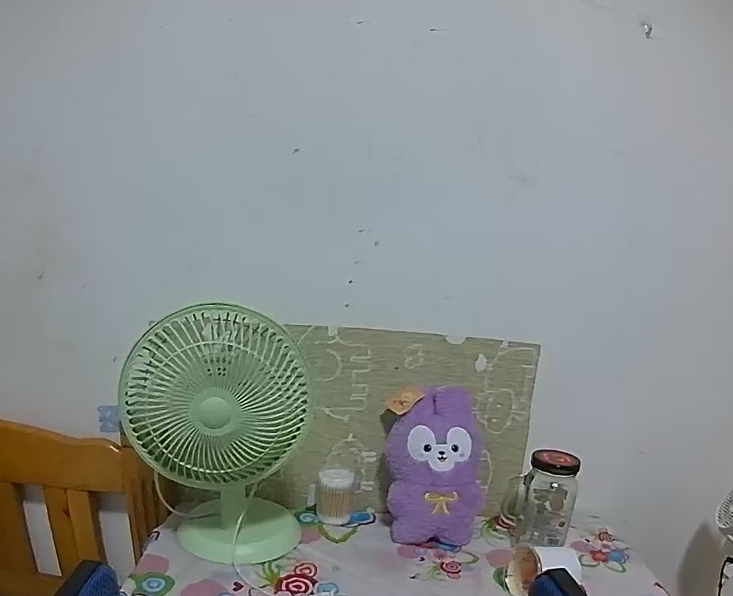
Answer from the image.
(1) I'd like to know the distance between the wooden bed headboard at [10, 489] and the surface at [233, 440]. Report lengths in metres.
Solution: 0.511 metres
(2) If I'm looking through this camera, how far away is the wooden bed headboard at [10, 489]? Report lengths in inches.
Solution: 25.0 inches
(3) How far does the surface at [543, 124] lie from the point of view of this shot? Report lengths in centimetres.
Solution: 72.9 centimetres
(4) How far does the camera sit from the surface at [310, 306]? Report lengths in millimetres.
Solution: 709 millimetres
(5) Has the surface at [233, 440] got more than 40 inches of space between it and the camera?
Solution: no
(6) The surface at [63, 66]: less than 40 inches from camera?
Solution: yes
